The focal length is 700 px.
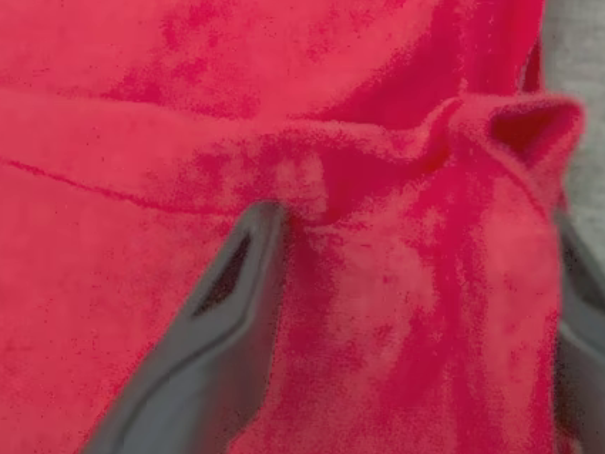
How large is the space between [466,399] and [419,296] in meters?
0.016

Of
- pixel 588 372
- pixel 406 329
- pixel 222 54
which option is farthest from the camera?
pixel 222 54

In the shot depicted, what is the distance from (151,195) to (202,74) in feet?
0.076

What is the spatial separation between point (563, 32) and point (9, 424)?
11.0 centimetres

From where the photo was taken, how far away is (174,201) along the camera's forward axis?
0.116 m

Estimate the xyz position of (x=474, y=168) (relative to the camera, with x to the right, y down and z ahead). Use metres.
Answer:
(0.025, -0.009, 0.100)

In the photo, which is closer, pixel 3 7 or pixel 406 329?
pixel 406 329

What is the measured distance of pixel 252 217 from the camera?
0.102 m

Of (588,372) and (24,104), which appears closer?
(588,372)

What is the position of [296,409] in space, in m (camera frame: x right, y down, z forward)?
(-0.001, 0.026, 0.104)

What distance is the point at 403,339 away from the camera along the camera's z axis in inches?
3.97

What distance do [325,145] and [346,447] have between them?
0.044 m

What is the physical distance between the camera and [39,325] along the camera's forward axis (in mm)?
121

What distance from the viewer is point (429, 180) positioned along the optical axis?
10.4 centimetres

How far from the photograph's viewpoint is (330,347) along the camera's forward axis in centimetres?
10.4

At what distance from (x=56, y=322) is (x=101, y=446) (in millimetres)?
53

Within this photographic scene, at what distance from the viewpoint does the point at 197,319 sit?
0.283 ft

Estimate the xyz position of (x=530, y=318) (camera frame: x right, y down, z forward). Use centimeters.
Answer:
(2.9, 1.1, 8.7)

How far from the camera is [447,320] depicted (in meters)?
0.098

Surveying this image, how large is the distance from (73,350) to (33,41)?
6.0 centimetres

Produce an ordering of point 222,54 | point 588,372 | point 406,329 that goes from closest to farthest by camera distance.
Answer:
point 588,372 → point 406,329 → point 222,54

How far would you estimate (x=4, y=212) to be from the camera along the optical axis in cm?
12.7
